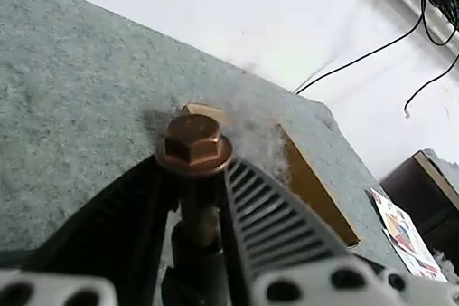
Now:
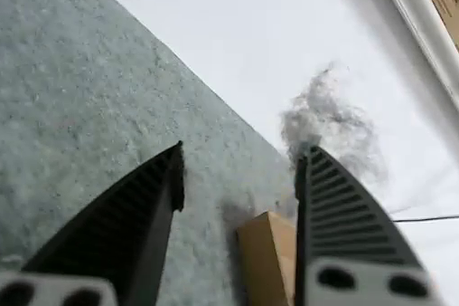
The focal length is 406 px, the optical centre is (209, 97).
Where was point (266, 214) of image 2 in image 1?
[186, 107]
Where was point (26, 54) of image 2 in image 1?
out of view
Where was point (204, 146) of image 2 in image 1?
[106, 65]
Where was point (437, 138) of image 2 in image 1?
out of view
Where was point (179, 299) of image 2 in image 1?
hidden
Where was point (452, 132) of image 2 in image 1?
out of view
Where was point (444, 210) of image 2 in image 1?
[365, 48]
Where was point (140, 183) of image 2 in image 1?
on the gripper
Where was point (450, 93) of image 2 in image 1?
out of view
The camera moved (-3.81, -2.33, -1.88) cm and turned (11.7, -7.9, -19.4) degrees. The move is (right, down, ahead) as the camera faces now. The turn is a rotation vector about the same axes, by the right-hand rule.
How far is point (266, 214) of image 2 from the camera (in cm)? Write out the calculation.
Match in image 1: (186, 107)
Lens distortion: small
Without the rotation = (186, 107) rotated by (-11.7, 7.9, 19.4) degrees = (225, 191)
Disparity in x = 225 - 266 = -41 px
Pixels from centre = 225 - 209 = 16 px
Depth = (focal length * move right - pixels from centre * move ahead) / disparity = (406 * (-3.81) - 16 * (-1.88)) / (-41) = (-1546.86 - (-30.08)) / (-41) = -1516.78 / (-41) = 37.0 cm
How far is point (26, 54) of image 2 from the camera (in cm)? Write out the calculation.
Match in image 1: out of view, so can't triangulate
Depth ~ 28.4 cm
